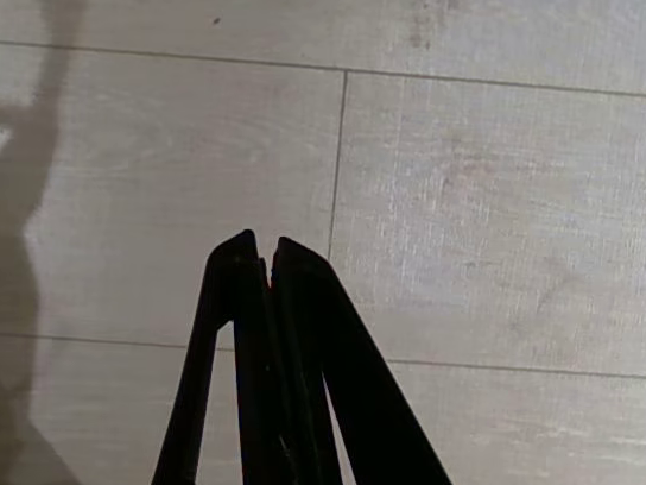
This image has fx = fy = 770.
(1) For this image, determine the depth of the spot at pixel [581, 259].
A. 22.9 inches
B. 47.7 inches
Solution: A. 22.9 inches
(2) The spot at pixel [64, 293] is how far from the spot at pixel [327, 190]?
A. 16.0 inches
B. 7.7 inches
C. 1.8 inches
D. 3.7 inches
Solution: B. 7.7 inches
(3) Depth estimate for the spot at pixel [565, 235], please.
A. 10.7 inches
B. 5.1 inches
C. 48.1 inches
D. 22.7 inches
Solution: D. 22.7 inches
